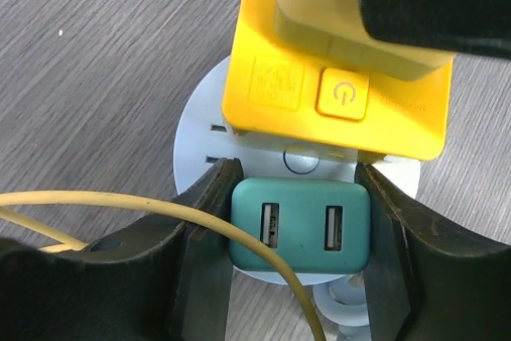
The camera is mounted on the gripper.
Operator: What distance is the teal USB charger from the robot's fingertips? Measure in meters.
Robot: 0.040 meters.
